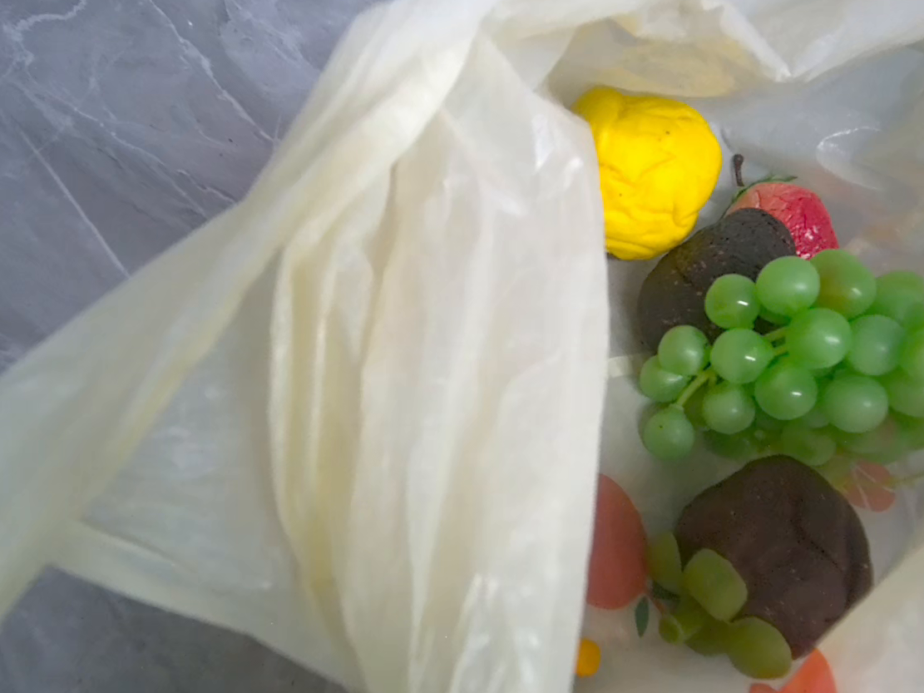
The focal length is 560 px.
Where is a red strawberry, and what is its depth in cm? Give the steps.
Pixel: (795, 217)
Edges: (750, 188), (837, 243)
Size in pixels = √((837 - 750)² + (243 - 188)²) = 103 px
True size ≈ 3.9 cm
Depth = focal length × true size / size in pixels = 560 × 3.9 / 103 = 21.2 cm
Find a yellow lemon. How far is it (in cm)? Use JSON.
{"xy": [651, 170], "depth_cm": 19.2}
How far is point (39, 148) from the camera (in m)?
0.185
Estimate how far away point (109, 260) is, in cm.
17.7
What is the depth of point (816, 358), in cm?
18.0
